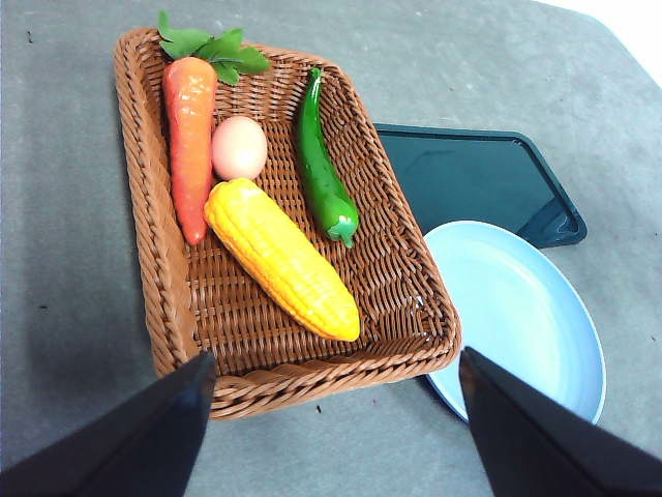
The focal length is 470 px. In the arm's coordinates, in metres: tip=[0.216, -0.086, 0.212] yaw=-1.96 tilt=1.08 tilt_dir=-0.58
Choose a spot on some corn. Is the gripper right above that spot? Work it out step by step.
Corn: at (280, 258)
Going straight down, the gripper lands: below the picture
Gap right in the picture ≈ 0.006 m
Gap up in the picture ≈ 0.135 m
Picture right, in the arm's axes = (cos(yaw), sin(yaw)) = (cos(-1.96), sin(-1.96)) = (-0.379, -0.925)
Picture up, in the arm's axes = (-sin(yaw), cos(yaw)) = (0.925, -0.379)
Move = gap right × picture right + gap up × picture up = 0.006 × (-0.379, -0.925) + 0.135 × (0.925, -0.379) = (0.123, -0.057) m
Goal = tip + move = (0.216, -0.086) + (0.123, -0.057) = (0.339, -0.143) m
Distance to move = √(0.123² + (-0.057)²) = 0.136 m
Lined up (within 0.02 m)? 0.136 ≥ 0.02, so no
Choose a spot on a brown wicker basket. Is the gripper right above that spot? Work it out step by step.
Brown wicker basket: at (164, 269)
Going straight down, the gripper lands: below the picture
Gap right in the picture ≈ -0.059 m
Gap up in the picture ≈ 0.101 m
Picture right, in the arm's axes = (cos(yaw), sin(yaw)) = (cos(-1.96), sin(-1.96)) = (-0.379, -0.925)
Picture up, in the arm's axes = (-sin(yaw), cos(yaw)) = (0.925, -0.379)
Move = gap right × picture right + gap up × picture up = -0.059 × (-0.379, -0.925) + 0.101 × (0.925, -0.379) = (0.116, 0.016) m
Goal = tip + move = (0.216, -0.086) + (0.116, 0.016) = (0.332, -0.070) m
Distance to move = √(0.116² + 0.016²) = 0.117 m
Lined up (within 0.02 m)? 0.117 ≥ 0.02, so no
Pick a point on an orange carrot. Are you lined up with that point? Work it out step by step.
Orange carrot: at (189, 136)
Going straight down, the gripper lands: below the picture
Gap right in the picture ≈ -0.070 m
Gap up in the picture ≈ 0.222 m
Picture right, in the arm's axes = (cos(yaw), sin(yaw)) = (cos(-1.96), sin(-1.96)) = (-0.379, -0.925)
Picture up, in the arm's axes = (-sin(yaw), cos(yaw)) = (0.925, -0.379)
Move = gap right × picture right + gap up × picture up = -0.070 × (-0.379, -0.925) + 0.222 × (0.925, -0.379) = (0.232, -0.019) m
Goal = tip + move = (0.216, -0.086) + (0.232, -0.019) = (0.448, -0.105) m
Distance to move = √(0.232² + (-0.019)²) = 0.233 m
Lined up (within 0.02 m)? 0.233 ≥ 0.02, so no
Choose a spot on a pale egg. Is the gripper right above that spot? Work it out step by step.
Pale egg: at (239, 146)
Going straight down, the gripper lands: below the picture
Gap right in the picture ≈ -0.034 m
Gap up in the picture ≈ 0.230 m
Picture right, in the arm's axes = (cos(yaw), sin(yaw)) = (cos(-1.96), sin(-1.96)) = (-0.379, -0.925)
Picture up, in the arm's axes = (-sin(yaw), cos(yaw)) = (0.925, -0.379)
Move = gap right × picture right + gap up × picture up = -0.034 × (-0.379, -0.925) + 0.230 × (0.925, -0.379) = (0.226, -0.056) m
Goal = tip + move = (0.216, -0.086) + (0.226, -0.056) = (0.442, -0.142) m
Distance to move = √(0.226² + (-0.056)²) = 0.233 m
Lined up (within 0.02 m)? 0.233 ≥ 0.02, so no
